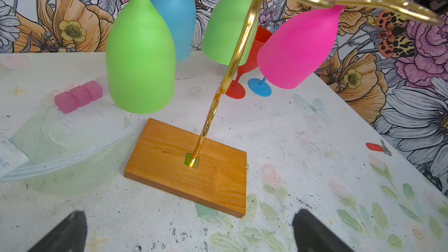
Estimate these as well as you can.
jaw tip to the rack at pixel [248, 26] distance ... 7.6 inches
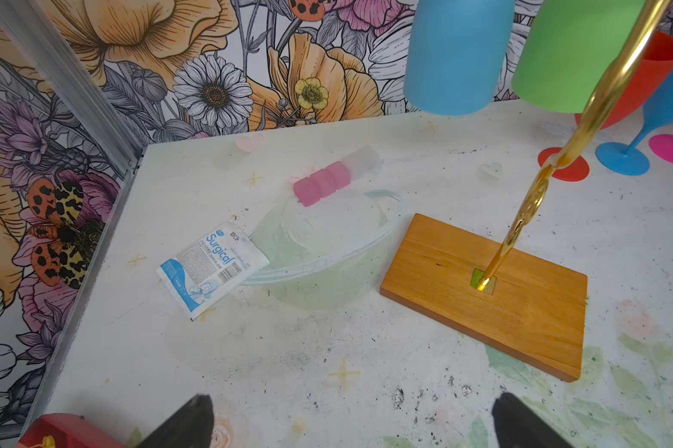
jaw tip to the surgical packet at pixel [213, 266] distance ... 13.4 inches
